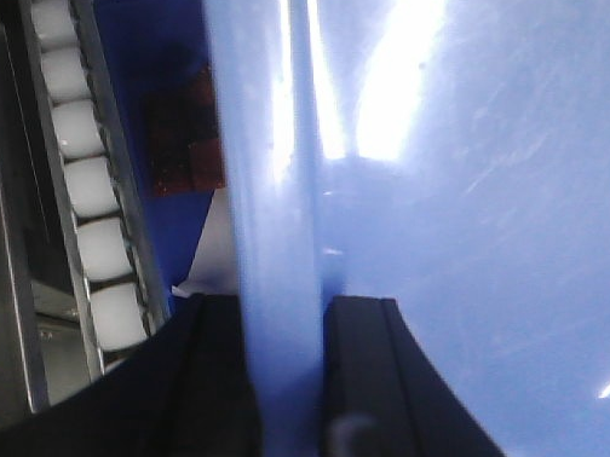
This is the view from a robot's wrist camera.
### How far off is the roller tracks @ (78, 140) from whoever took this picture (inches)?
12.7in

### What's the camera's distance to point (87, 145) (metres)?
0.321m

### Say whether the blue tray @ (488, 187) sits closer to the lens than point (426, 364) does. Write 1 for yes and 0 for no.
0

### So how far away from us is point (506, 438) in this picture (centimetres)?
18.6cm

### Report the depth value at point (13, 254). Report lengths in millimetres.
299mm

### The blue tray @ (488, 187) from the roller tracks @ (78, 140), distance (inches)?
9.6in

